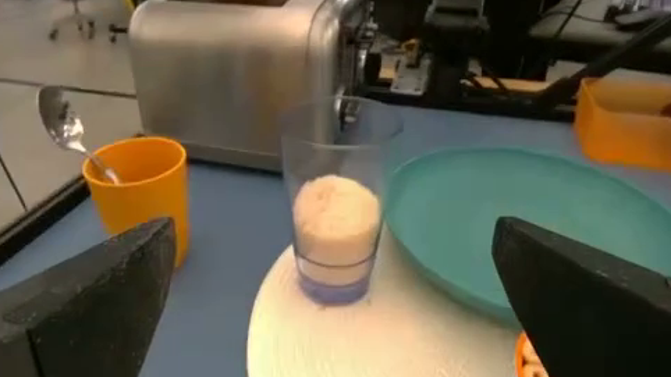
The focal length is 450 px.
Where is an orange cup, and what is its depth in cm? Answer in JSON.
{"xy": [148, 159], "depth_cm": 40.2}
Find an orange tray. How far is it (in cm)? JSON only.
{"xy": [628, 135], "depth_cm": 54.2}
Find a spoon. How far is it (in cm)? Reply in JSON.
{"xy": [61, 121], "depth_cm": 34.8}
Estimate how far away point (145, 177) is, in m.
0.405
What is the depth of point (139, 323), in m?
0.087
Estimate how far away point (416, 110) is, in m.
0.720
